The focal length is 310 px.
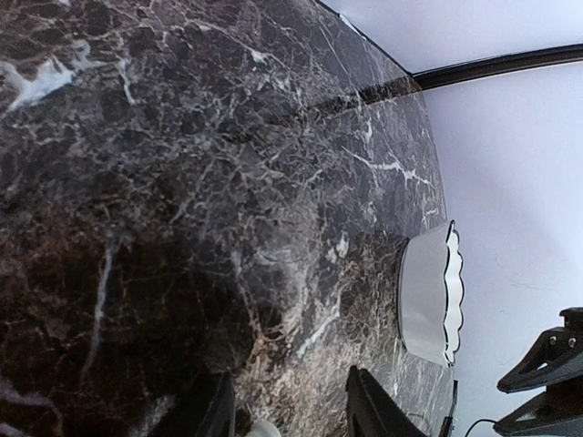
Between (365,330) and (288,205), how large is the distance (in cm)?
10.9

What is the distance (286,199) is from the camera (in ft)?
0.449

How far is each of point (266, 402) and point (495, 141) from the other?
0.640m

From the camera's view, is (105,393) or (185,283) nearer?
(105,393)

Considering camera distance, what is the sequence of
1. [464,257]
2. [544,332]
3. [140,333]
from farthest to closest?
[464,257] → [544,332] → [140,333]

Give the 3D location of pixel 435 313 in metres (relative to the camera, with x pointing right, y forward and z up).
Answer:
(0.118, 0.216, -0.073)

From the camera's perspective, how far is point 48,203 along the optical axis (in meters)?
0.060

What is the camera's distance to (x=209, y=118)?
0.105 meters

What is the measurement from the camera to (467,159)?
0.562 metres

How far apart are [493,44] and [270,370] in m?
0.577

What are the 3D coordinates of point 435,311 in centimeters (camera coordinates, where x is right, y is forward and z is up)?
(11.8, 21.6, -7.1)

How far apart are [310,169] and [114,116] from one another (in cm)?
10.0

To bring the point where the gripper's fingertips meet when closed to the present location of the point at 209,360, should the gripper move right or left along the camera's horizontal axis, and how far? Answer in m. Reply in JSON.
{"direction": "left", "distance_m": 0.027}

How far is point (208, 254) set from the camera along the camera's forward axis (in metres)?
0.099

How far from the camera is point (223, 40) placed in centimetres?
11.3

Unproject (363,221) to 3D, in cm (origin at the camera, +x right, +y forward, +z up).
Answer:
(5.2, 20.1, -0.1)

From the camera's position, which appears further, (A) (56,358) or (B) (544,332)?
(B) (544,332)

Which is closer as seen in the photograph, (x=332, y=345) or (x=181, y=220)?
(x=181, y=220)

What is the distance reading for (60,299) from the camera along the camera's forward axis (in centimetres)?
6.0

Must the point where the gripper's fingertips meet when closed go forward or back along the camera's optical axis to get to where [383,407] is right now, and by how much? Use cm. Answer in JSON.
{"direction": "back", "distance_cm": 2.6}

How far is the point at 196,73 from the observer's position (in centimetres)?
10.1

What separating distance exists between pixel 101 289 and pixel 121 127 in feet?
0.147

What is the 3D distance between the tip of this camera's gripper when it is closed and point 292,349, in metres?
0.037

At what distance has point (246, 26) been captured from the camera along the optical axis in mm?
125

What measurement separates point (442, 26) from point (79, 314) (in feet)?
1.525

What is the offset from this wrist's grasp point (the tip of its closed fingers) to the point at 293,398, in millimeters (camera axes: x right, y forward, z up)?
(2, 34, -27)

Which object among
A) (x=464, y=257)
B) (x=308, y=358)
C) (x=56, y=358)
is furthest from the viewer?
(x=464, y=257)
